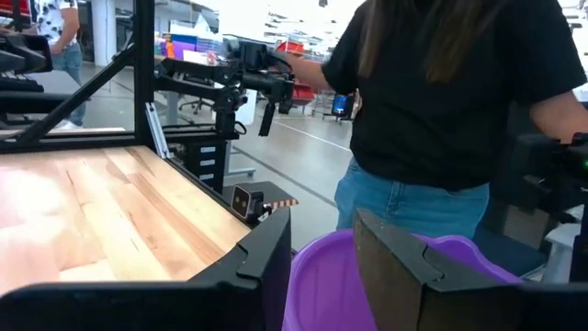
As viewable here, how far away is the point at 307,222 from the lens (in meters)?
2.531

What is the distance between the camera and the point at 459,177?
597 mm

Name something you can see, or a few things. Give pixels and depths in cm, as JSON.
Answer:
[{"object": "purple cup", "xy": [321, 267], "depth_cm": 20.7}]

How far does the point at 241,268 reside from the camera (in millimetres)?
63

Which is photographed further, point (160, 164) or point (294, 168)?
point (294, 168)

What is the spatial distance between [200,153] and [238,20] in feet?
11.433

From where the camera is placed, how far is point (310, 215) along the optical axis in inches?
104.74

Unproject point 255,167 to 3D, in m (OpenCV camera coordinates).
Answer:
(-0.488, -0.006, 3.573)

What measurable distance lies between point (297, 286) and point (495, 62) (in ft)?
1.808

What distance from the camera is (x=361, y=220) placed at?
0.096m

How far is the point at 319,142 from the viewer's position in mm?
4911

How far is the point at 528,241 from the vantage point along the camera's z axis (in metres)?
1.256

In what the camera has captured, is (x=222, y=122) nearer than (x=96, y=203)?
No

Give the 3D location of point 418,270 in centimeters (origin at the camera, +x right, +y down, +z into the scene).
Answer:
(2.6, 2.2, 6.3)

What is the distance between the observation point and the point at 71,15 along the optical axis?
2977mm

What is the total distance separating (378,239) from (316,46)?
4806 mm

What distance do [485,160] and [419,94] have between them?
7.25 inches

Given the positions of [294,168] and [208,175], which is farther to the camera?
[294,168]
